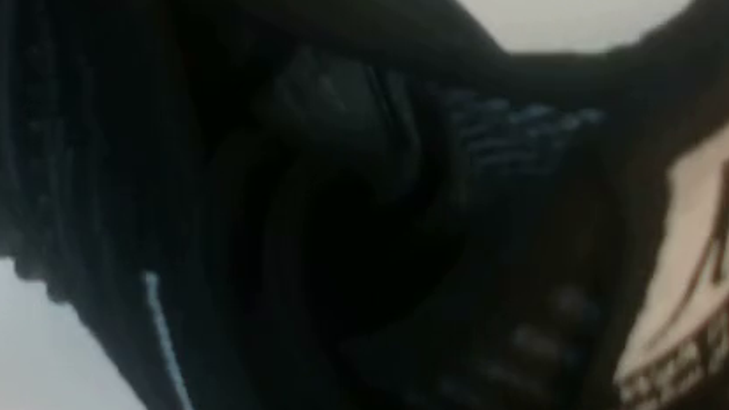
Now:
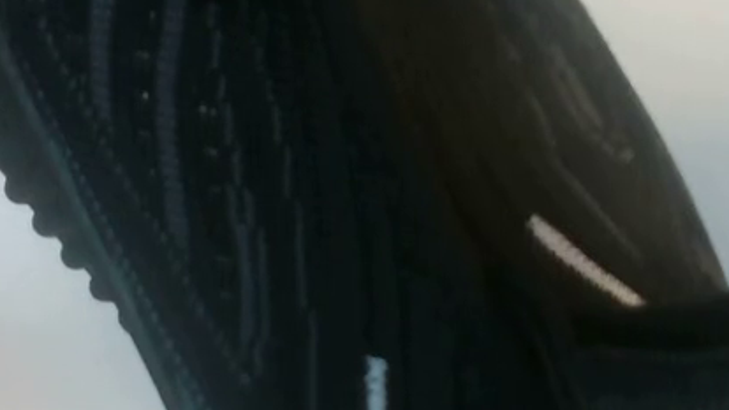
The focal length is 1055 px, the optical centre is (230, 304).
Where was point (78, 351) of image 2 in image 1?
out of view
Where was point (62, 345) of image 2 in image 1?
out of view
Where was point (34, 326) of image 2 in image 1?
out of view
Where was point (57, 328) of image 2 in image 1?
out of view
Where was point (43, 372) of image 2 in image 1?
out of view
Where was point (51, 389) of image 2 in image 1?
out of view
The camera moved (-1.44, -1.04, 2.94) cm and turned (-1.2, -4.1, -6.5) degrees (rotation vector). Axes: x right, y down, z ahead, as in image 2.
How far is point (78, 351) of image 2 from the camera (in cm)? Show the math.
In image 1: out of view, so can't triangulate
Depth by eye ~ 47.4 cm
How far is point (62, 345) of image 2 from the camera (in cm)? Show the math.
In image 1: out of view, so can't triangulate
Depth by eye ~ 47.9 cm
